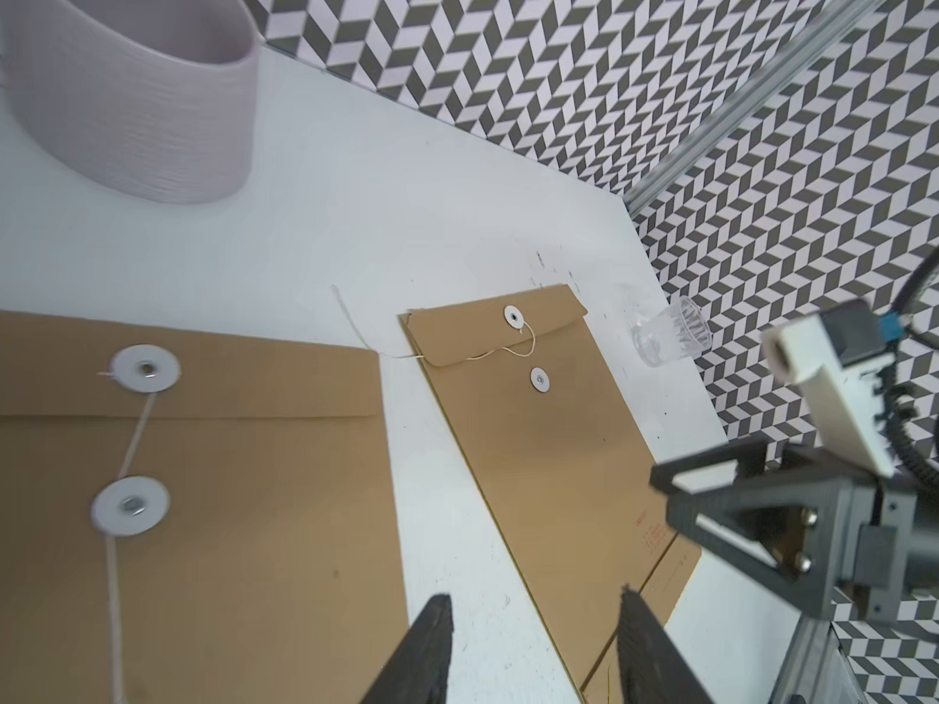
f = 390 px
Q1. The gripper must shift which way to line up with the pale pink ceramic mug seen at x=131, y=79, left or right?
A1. Left for the pale pink ceramic mug seen at x=131, y=79.

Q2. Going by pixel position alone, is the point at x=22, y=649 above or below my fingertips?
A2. In the picture, the point at x=22, y=649 is below the fingertips.

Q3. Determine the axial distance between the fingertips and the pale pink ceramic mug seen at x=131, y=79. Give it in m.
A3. 0.156m ahead.

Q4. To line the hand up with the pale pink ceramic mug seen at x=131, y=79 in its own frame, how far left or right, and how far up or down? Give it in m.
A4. The alignment correction needed for the pale pink ceramic mug seen at x=131, y=79 in the gripper's own frame is 0.175m to the left and 0.121m up.

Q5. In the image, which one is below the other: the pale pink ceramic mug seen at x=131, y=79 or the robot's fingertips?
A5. In the image, the robot's fingertips are below the pale pink ceramic mug seen at x=131, y=79.

